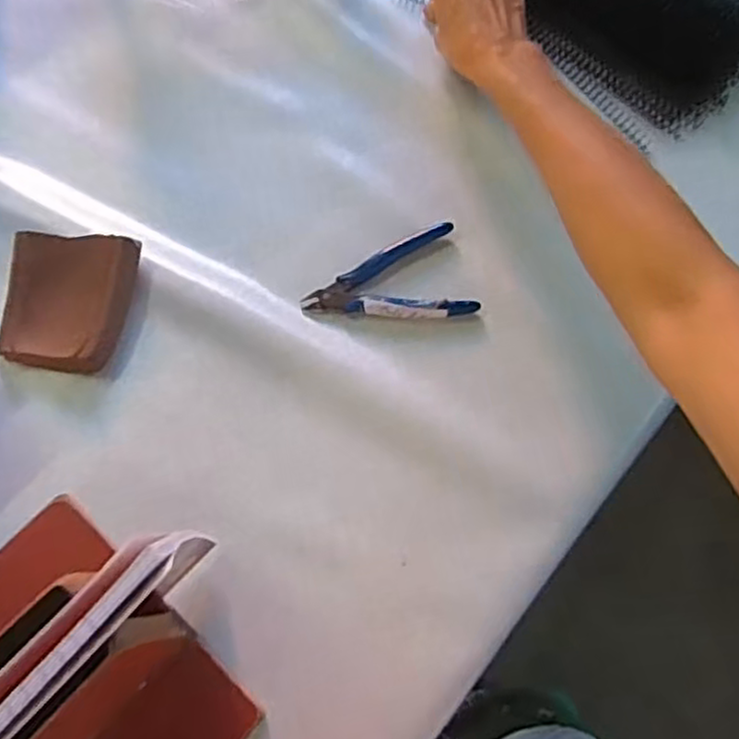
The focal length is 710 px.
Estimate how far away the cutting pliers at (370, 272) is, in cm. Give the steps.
Opposite edges: (300, 308), (480, 302)
Physical span across the view: about 12.6 cm
Apparent span = sqrt((480 - 300)^2 + (308 - 302)^2) = 180 px
Distance from the camera = focal length * physical span / apparent span = 710 * 12.6 / 180 = 49.7 cm
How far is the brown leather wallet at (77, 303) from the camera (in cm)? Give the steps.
Opposite edges: (92, 234), (68, 374)
Physical span across the view: about 9.7 cm
Apparent span = sqrt((92 - 68)^2 + (374 - 234)^2) = 142 px
Distance from the camera = focal length * physical span / apparent span = 710 * 9.7 / 142 = 48.5 cm
